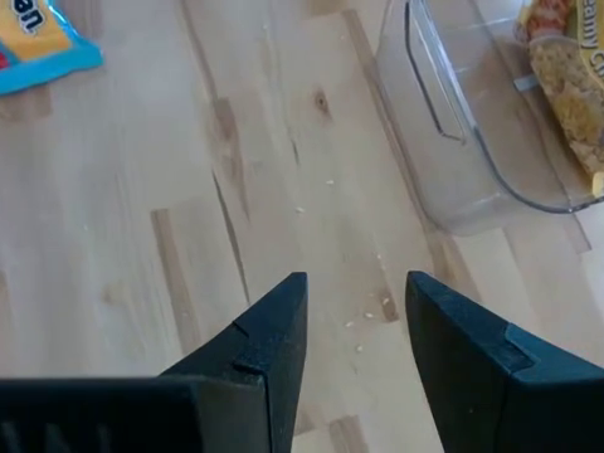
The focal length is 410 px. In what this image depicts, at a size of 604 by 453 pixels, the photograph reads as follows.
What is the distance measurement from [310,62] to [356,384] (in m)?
0.218

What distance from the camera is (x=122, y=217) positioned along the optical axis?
0.261 meters

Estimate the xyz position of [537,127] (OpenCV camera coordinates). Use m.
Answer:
(0.173, -0.072, 0.288)

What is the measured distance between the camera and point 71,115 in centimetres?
27.4

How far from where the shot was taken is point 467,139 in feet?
0.584

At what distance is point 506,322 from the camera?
0.075 m

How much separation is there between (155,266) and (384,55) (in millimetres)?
215

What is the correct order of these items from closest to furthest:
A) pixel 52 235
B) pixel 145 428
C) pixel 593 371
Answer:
pixel 145 428 → pixel 593 371 → pixel 52 235

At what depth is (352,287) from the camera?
10.14 inches

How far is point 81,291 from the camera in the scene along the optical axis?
250mm

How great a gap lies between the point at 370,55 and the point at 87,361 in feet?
0.889

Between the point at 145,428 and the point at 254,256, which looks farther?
the point at 254,256

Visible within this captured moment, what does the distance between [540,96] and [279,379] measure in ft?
1.033

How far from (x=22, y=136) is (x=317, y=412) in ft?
0.826

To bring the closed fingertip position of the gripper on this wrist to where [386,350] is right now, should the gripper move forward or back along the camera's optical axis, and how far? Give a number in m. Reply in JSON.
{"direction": "forward", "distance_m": 0.142}

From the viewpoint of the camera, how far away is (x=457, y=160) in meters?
0.198

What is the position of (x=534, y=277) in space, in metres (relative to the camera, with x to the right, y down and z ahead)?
(0.156, 0.034, 0.264)

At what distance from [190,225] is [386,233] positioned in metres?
0.125

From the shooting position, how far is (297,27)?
297 mm

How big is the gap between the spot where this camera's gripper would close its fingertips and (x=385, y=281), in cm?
15.6

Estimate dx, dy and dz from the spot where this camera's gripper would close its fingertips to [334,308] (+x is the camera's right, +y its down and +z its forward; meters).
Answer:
(0.003, 0.033, 0.146)

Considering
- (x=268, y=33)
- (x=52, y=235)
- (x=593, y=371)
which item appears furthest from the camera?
(x=268, y=33)

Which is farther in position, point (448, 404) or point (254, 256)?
point (254, 256)

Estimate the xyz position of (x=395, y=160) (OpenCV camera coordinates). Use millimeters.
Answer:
(65, -45, 278)

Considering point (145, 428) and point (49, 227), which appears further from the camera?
point (49, 227)

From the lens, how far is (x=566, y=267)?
0.266m

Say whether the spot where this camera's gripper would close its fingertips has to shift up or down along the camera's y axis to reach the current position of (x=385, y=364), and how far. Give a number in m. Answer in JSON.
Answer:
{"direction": "down", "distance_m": 0.066}
